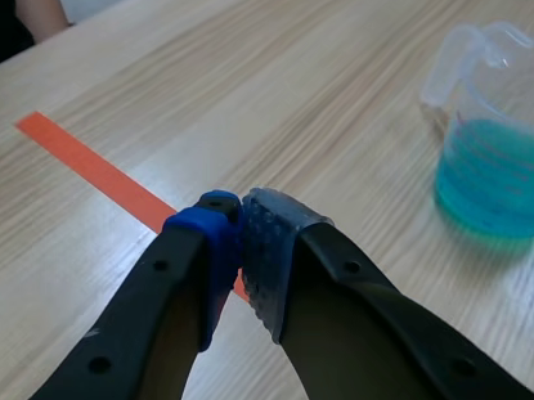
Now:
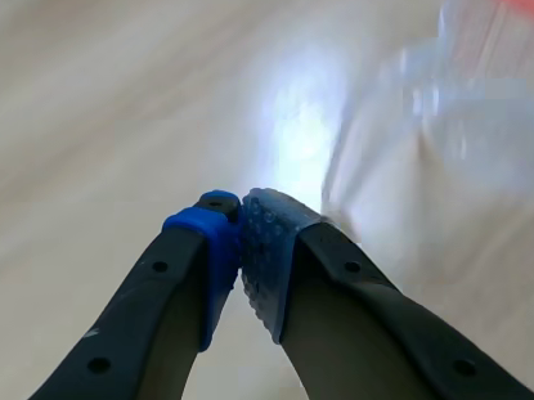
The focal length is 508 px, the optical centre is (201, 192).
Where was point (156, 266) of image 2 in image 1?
on the gripper
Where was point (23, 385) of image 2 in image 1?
out of view
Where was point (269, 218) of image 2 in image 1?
on the gripper
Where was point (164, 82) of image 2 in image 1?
out of view
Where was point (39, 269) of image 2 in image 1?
out of view
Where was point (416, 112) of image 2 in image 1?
out of view
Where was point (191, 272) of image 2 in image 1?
on the gripper
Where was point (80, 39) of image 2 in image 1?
out of view
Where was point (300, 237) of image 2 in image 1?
on the gripper
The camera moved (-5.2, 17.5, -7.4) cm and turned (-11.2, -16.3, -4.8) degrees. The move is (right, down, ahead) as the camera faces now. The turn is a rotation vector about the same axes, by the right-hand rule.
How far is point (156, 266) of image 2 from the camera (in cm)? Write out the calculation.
Match in image 1: it moves with the camera, so can't triangulate
Estimated depth ≈ 8.7 cm
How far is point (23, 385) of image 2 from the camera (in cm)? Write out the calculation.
Match in image 1: out of view, so can't triangulate
Estimated depth ≈ 23.3 cm
